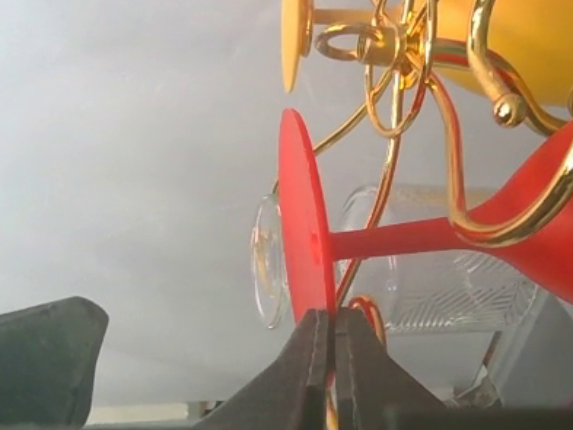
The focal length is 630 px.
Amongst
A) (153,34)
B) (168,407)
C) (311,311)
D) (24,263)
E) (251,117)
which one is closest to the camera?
(311,311)

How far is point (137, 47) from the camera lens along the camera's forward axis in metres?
0.464

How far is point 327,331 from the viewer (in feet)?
0.406

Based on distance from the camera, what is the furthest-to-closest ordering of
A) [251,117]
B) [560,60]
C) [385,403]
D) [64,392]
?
[251,117] → [560,60] → [64,392] → [385,403]

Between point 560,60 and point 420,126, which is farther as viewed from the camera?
point 420,126

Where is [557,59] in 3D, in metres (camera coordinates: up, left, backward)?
(0.074, -0.128, -0.291)

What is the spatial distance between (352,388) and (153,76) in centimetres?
41.9

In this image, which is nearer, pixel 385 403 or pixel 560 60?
pixel 385 403

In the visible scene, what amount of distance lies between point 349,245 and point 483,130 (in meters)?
0.443

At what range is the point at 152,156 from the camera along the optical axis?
51.3 centimetres

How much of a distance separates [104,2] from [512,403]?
55.2 cm

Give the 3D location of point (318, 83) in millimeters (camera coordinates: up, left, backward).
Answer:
(103, -27, -502)

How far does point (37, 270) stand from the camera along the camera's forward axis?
0.553m

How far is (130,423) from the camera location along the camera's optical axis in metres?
0.669

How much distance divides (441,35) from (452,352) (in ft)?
1.571

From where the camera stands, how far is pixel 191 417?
2.220 ft

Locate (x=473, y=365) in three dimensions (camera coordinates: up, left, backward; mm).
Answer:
(-176, -219, -717)

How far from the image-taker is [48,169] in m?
0.504

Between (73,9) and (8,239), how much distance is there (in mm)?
200

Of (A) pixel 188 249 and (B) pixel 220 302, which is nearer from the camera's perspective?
(A) pixel 188 249

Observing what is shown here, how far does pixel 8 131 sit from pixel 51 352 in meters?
0.312

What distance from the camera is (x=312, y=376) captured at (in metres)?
0.098

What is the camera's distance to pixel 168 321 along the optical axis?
0.607 meters
